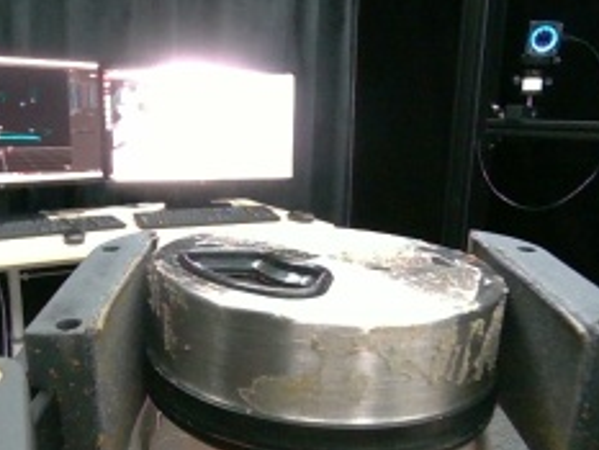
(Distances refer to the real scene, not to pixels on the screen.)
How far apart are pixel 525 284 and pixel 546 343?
0.01 meters

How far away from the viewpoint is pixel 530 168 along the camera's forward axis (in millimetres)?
1421

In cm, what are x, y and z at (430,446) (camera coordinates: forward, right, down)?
(7.6, 1.7, 3.0)

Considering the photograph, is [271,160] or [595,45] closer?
[595,45]

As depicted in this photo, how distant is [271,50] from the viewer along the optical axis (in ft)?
7.61

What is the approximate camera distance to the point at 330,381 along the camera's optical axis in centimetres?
7.1

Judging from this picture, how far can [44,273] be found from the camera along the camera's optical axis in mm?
1831

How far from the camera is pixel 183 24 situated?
216.1 centimetres

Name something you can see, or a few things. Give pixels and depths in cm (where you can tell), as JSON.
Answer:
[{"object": "glass jar", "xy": [317, 320]}, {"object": "desk", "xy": [37, 253], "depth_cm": 141.4}]

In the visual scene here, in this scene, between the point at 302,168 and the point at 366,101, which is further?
the point at 302,168

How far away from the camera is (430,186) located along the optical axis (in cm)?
152.5

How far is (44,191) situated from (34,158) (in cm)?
16.5

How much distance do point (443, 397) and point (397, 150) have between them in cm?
144.2

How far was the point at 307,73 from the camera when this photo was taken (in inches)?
92.61

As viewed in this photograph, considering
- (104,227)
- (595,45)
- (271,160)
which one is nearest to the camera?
(595,45)

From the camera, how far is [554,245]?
136.9 cm

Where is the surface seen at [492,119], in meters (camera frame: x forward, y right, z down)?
(1.455, 0.482, -0.265)
